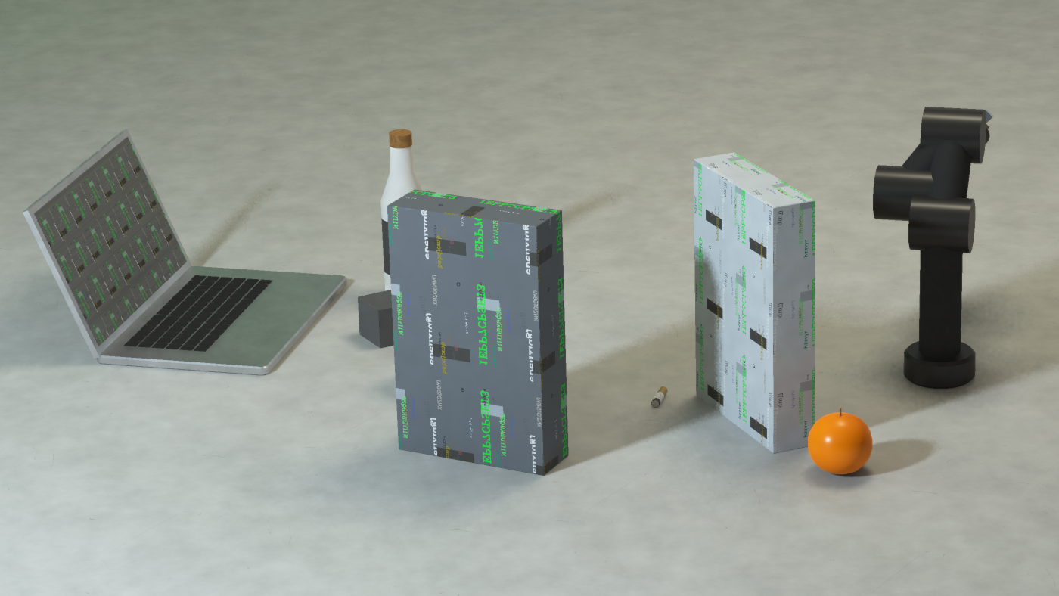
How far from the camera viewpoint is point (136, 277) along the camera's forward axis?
416.3 cm

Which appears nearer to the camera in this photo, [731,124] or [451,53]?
[731,124]

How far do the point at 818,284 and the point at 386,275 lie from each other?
0.58m

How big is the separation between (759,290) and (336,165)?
125.2 centimetres

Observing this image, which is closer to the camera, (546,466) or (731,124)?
(546,466)

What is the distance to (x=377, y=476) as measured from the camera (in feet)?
12.00

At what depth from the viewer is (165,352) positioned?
401.2cm

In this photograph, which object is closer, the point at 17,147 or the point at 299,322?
the point at 299,322

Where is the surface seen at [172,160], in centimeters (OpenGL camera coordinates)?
(-54.4, 20.9, -479.5)

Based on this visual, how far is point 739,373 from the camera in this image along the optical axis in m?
3.73

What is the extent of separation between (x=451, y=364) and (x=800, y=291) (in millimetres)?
412

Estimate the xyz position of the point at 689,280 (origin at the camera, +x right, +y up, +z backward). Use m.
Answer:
(0.216, 0.023, -4.236)

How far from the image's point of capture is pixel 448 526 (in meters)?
3.52

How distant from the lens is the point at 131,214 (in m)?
4.20

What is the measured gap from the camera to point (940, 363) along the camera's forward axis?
3843 mm

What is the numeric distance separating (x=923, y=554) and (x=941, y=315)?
1.629 ft

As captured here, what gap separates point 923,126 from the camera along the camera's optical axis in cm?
385.2
